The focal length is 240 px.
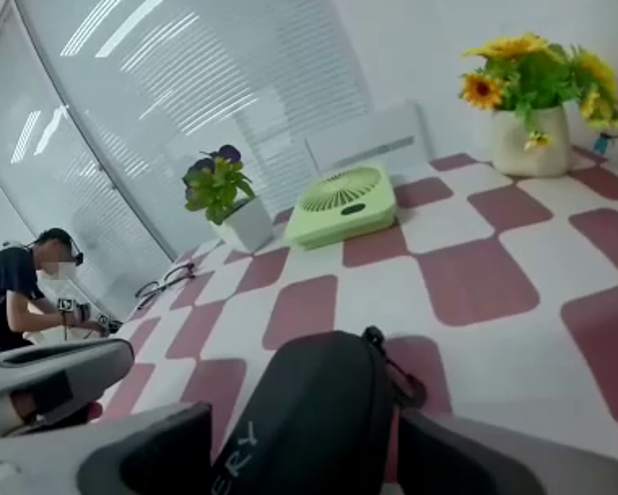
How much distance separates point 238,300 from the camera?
0.265 metres

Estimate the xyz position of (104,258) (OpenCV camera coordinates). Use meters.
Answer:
(-1.266, 0.023, 1.269)

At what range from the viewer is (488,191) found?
244 millimetres

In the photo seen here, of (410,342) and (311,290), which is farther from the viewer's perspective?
(311,290)

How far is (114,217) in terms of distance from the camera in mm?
1093

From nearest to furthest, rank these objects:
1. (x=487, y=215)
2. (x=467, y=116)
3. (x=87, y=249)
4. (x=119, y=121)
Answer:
(x=487, y=215) → (x=467, y=116) → (x=119, y=121) → (x=87, y=249)

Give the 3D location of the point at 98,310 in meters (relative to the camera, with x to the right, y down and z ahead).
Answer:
(-1.748, 0.456, 1.608)

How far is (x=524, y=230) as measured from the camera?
17.2 centimetres

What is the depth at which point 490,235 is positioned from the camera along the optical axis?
0.610ft

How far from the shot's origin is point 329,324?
0.589ft

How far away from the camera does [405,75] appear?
0.642 meters

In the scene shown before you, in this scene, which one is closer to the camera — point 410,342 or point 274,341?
point 410,342

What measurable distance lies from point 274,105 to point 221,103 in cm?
18.3

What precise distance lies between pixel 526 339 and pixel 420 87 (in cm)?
78.6

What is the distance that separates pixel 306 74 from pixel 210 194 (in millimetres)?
605

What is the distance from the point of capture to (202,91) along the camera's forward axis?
75.9 centimetres

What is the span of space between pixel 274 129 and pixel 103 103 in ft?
2.531
